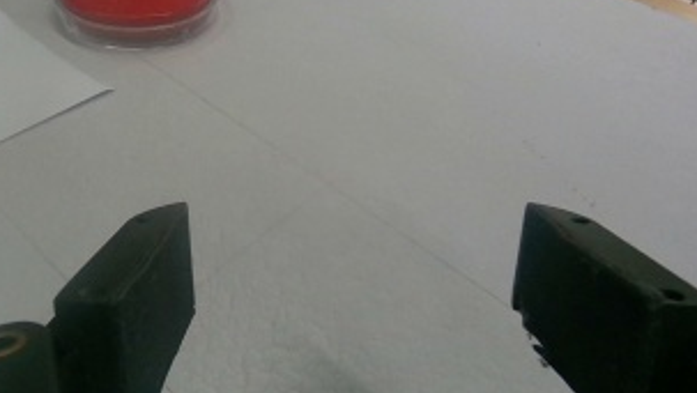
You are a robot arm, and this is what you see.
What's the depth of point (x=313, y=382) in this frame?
0.137 meters
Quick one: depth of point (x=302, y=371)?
0.139 meters
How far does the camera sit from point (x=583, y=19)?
0.330 meters
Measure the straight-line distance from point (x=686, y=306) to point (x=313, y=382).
0.095 meters
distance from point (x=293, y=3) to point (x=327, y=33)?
0.036 meters
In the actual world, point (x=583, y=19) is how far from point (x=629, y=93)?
0.079 meters
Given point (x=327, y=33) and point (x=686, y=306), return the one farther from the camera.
Point (x=327, y=33)
